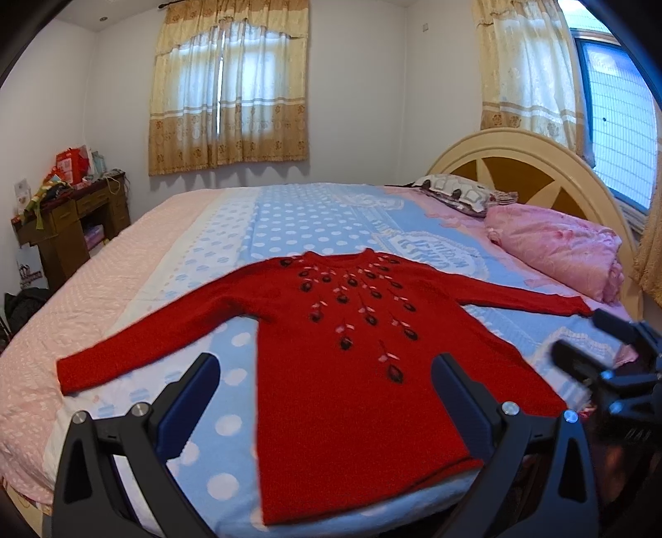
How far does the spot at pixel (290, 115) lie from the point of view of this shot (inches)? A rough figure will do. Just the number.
73
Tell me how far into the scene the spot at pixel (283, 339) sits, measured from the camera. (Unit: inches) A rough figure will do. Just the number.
14
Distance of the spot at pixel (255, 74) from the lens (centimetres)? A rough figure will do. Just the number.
160
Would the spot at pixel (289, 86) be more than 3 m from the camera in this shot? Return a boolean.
false
